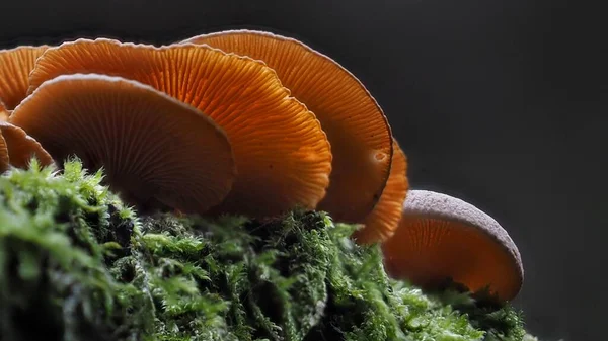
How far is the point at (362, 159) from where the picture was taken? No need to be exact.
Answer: ~14 cm
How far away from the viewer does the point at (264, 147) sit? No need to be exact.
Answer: ~12 cm
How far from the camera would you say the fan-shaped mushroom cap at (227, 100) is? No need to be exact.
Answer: ~12 cm
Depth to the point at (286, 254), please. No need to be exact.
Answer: ~12 cm
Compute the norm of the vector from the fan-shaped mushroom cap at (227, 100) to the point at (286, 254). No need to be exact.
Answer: ~2 cm
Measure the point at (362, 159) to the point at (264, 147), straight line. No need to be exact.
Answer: ~2 cm
